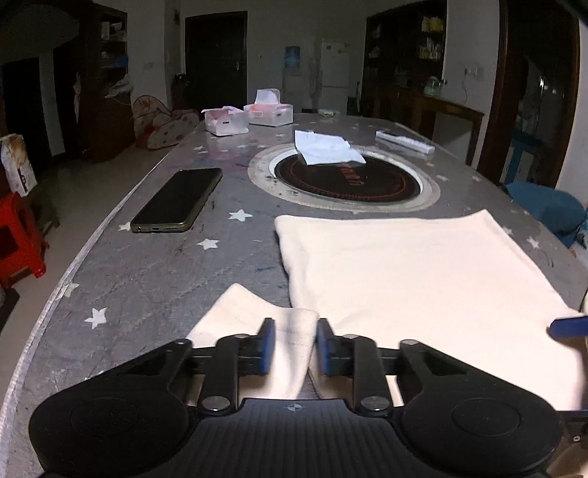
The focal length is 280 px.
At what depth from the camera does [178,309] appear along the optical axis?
188mm

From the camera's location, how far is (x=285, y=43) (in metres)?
3.487

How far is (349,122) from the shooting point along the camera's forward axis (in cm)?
78.9

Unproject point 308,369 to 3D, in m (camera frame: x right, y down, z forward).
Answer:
(0.007, 0.063, 0.146)

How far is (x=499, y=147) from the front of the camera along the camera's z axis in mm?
1798

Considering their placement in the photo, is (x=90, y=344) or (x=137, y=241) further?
(x=137, y=241)

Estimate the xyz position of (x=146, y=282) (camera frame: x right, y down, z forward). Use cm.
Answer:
(-12.7, 2.1, 20.8)

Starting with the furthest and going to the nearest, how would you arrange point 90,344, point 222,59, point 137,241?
point 222,59
point 137,241
point 90,344

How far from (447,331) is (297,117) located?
816mm

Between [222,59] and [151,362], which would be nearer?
[151,362]

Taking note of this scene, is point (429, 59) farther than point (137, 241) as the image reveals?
Yes

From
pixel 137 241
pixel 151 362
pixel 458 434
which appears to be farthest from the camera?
pixel 137 241

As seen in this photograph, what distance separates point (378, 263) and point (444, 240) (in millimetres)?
97

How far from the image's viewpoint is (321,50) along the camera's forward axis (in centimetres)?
333.7

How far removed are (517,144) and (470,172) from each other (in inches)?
104.94

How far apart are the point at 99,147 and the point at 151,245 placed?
361.8cm

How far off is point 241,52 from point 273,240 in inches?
187.81

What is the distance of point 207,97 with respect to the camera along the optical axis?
3.845 meters

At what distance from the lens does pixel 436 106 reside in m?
1.712

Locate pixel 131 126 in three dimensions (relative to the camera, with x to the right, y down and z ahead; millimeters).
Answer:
(-2351, -1885, 3043)

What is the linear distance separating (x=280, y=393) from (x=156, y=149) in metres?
3.427

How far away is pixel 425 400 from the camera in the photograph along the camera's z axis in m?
0.056

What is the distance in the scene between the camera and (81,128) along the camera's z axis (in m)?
2.462
